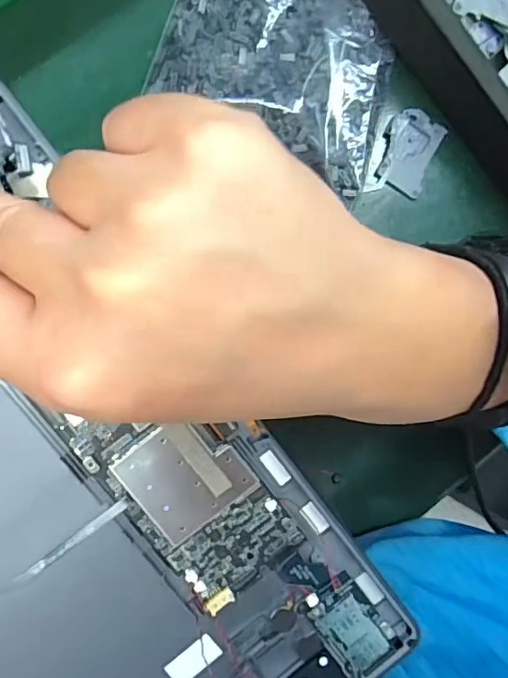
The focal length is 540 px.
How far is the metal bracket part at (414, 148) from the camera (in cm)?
33.9
